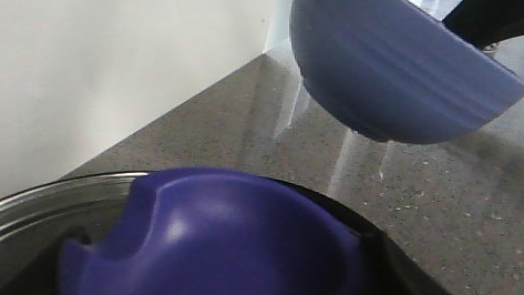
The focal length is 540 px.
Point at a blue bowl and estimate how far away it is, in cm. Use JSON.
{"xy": [382, 64], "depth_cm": 26.8}
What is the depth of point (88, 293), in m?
0.095
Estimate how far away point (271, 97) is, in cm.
74.1
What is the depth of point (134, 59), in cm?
55.0
